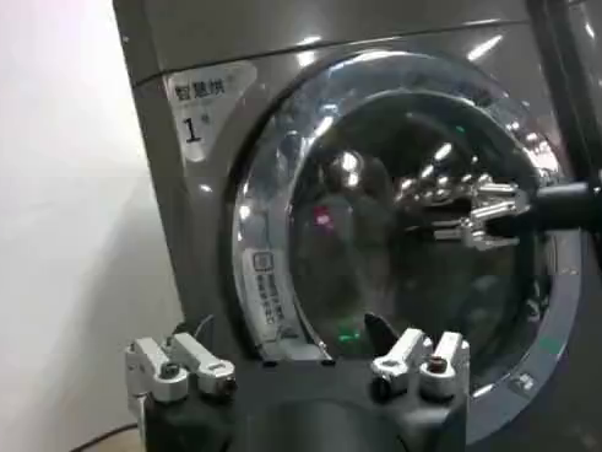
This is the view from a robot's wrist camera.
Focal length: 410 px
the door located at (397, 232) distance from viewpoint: 0.603 m
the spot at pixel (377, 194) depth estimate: 0.599 m
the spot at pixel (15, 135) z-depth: 1.132 m
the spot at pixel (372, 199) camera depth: 0.596 m
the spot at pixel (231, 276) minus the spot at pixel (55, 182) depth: -0.645 m
